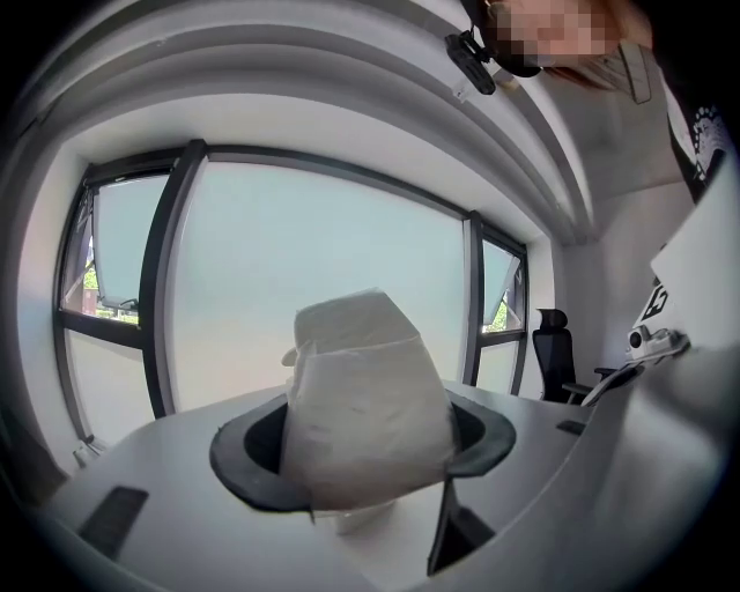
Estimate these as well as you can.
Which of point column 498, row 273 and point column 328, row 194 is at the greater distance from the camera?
point column 498, row 273
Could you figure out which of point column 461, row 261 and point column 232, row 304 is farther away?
point column 461, row 261
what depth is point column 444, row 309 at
102 cm
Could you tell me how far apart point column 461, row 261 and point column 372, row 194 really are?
73 cm
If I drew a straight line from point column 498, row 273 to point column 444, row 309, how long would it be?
94 cm
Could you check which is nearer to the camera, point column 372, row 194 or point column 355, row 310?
point column 355, row 310
